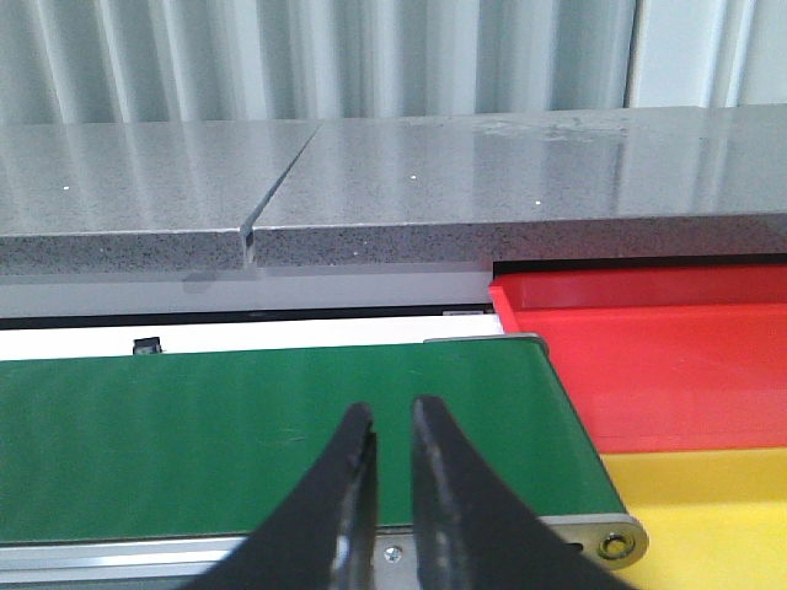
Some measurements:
Input: If I push the yellow tray at <711, 507> from its left side, will it move away from the centre or toward the centre of the photo?
Output: away from the centre
Input: Which image direction, right or left, takes a centred tool away from the yellow tray at <711, 507>?
Output: left
